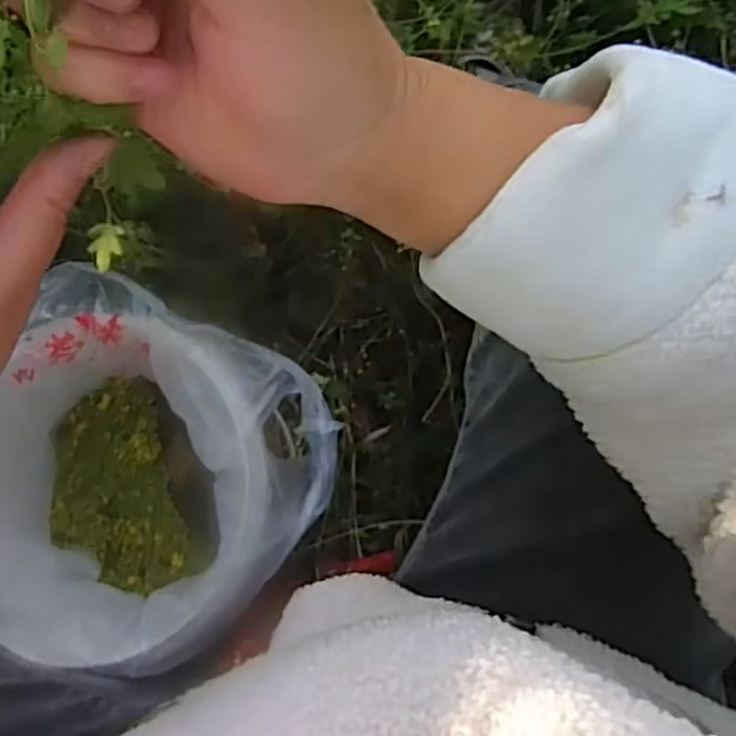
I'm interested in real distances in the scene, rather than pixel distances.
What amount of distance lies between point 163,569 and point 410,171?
53.2 centimetres

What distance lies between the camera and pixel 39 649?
45.4 cm

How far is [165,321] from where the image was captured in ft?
1.607

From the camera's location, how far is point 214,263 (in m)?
0.596

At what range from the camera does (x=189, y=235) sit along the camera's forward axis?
584 millimetres

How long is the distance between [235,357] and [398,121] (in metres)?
0.315

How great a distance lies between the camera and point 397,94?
7.93 inches

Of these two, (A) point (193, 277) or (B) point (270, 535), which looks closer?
(B) point (270, 535)

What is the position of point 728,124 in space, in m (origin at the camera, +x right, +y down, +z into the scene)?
(0.096, -0.068, 0.225)

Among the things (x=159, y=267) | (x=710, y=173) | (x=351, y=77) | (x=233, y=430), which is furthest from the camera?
(x=159, y=267)

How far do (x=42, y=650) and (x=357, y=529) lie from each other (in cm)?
28.6

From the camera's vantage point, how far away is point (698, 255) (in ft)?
0.743

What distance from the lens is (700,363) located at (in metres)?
0.242

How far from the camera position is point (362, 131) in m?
0.201

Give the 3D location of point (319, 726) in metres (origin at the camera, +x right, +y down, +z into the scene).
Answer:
(-0.016, 0.104, 0.232)

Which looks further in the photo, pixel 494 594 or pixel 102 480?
pixel 102 480

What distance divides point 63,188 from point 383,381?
0.484 m

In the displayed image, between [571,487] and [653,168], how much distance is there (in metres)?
0.190

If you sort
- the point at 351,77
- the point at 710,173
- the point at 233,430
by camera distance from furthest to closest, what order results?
the point at 233,430 > the point at 710,173 > the point at 351,77

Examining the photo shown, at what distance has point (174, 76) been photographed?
190 millimetres

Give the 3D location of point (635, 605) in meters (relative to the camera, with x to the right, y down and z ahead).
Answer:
(0.118, 0.107, 0.383)

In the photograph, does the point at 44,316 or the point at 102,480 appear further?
the point at 102,480

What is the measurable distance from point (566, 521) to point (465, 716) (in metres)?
0.191
